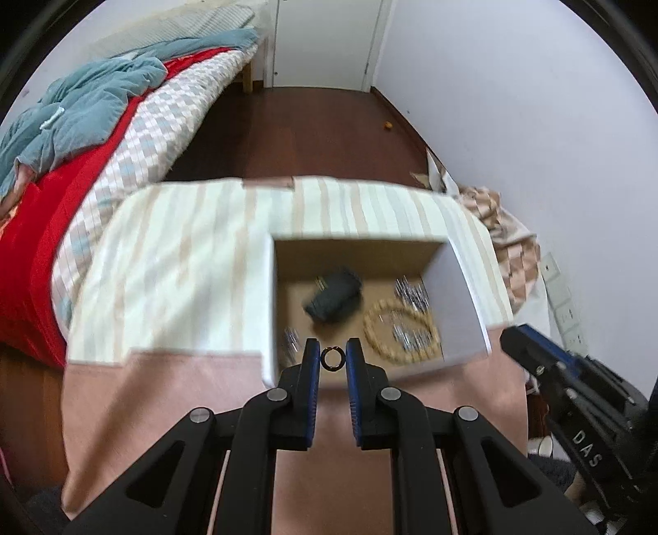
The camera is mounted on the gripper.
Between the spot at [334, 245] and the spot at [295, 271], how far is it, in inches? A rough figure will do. It's about 2in.
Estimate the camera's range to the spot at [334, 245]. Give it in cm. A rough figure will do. The camera is 22cm from the spot at [334, 245].
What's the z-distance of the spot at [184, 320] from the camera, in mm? 208mm or so.
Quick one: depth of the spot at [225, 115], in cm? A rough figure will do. About 129cm.
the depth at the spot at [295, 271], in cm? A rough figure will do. 25cm or so.
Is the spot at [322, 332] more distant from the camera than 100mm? Yes
